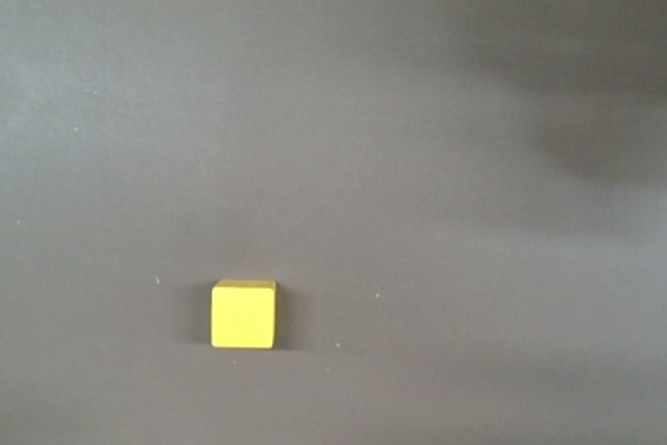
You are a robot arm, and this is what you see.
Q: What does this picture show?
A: A single yellow block sits on a plain grey-brown surface.
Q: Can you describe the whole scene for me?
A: A bright yellow cube-shaped block rests on a smooth, dull grey-brown surface, left of centre and toward the bottom of the view. A few tiny pale specks are scattered around, and there are soft dark patches toward the upper right. The rest of the surface is empty.
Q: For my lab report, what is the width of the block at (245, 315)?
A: 5.4 centimetres or so.
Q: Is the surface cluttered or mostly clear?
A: It is mostly clear.
